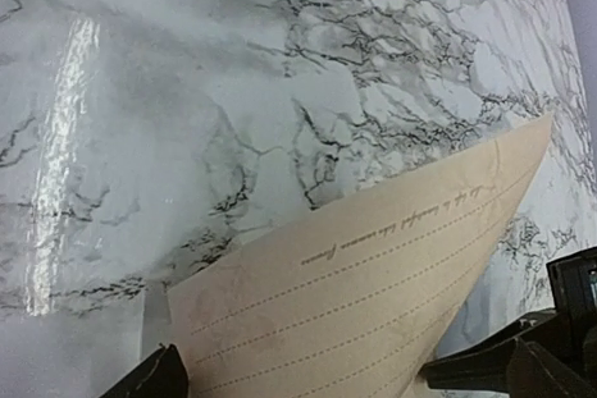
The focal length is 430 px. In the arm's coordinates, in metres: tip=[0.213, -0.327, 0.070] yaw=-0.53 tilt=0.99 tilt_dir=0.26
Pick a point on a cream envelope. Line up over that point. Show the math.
Cream envelope: pixel (305, 333)
Going straight down, the gripper lands at: (253, 346)
Offset right in the picture ≈ 0.015 m
Offset up in the picture ≈ 0.003 m
Picture right, in the arm's axes = (cos(yaw), sin(yaw)) = (cos(-0.53), sin(-0.53)) = (0.863, -0.506)
Picture up, in the arm's axes = (-sin(yaw), cos(yaw)) = (0.506, 0.863)
Move = offset right × picture right + offset up × picture up = 0.015 × (0.863, -0.506) + 0.003 × (0.506, 0.863) = (0.014, -0.005) m
New position = tip + move = (0.213, -0.327) + (0.014, -0.005) = (0.227, -0.332) m
Distance to move = √(0.014² + (-0.005)²) = 0.015 m
Already lined up (within 0.02 m)? 0.015 < 0.02, so yes
